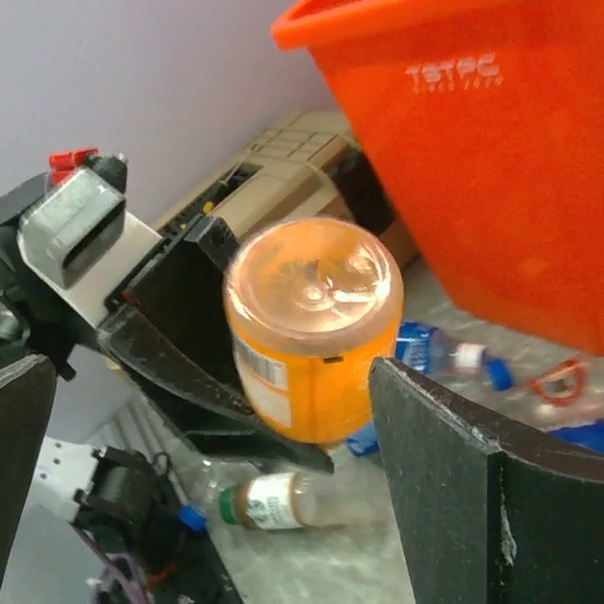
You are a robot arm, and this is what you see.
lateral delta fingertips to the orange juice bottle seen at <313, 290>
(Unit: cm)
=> 3.4 cm right to line up with the orange juice bottle seen at <313, 290>.
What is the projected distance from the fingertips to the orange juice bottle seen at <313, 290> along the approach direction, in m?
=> It's 0.043 m.
